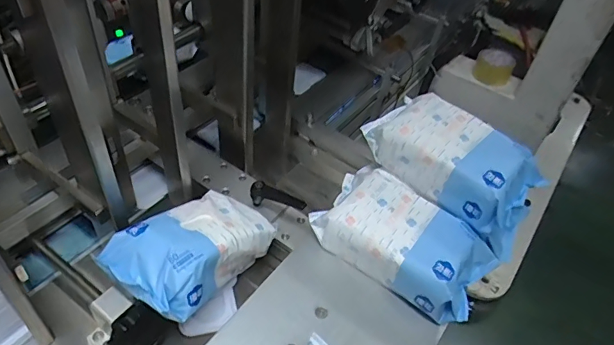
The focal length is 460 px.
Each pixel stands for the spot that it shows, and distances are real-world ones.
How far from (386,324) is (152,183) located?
357 millimetres

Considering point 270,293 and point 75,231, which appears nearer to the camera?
point 270,293

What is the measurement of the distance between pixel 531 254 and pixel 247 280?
1.25 metres

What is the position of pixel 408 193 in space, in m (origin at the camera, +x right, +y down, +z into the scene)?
(0.113, 0.023, 0.514)

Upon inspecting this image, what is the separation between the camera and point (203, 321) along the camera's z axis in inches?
19.33

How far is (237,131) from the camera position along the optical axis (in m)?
0.59

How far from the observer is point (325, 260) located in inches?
20.53

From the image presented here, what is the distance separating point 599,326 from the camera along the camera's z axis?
160.9 cm

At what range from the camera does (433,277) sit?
0.45 m

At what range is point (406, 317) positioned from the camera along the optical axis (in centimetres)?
48.7

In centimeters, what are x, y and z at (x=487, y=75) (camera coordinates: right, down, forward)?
(44.3, -23.7, 113.2)

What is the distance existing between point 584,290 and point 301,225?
1432 millimetres

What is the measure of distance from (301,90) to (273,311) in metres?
0.44

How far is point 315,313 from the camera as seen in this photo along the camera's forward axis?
47.1 centimetres

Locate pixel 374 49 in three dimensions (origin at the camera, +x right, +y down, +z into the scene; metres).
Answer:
(0.117, -0.213, 0.797)

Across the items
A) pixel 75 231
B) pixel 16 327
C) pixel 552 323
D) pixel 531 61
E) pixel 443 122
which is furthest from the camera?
pixel 552 323

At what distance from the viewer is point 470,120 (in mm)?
514

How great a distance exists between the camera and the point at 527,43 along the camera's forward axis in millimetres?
1089

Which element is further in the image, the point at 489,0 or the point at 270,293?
the point at 489,0

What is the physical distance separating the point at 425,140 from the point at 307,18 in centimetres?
39.6

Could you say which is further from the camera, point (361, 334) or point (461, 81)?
point (461, 81)

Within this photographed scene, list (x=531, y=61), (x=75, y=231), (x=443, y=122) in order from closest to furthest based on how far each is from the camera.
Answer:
(x=443, y=122) → (x=75, y=231) → (x=531, y=61)

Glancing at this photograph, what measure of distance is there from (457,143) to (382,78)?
1.277 feet
